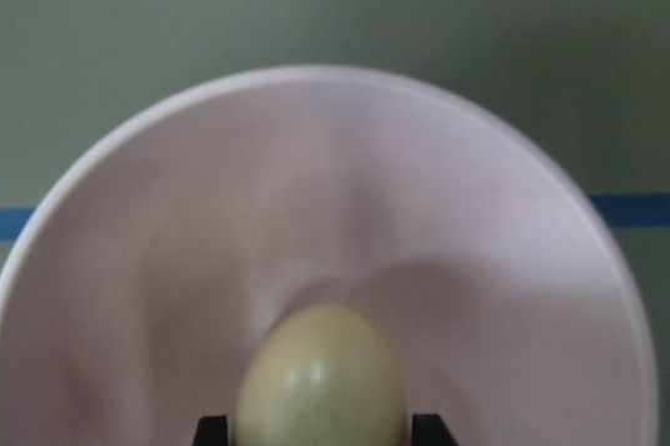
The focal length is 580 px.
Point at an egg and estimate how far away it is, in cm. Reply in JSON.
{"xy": [319, 414], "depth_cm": 13.5}
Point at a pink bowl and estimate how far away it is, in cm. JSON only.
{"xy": [308, 177], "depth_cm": 14.5}
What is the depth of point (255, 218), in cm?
15.2
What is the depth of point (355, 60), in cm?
17.0
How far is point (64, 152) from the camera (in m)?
0.17
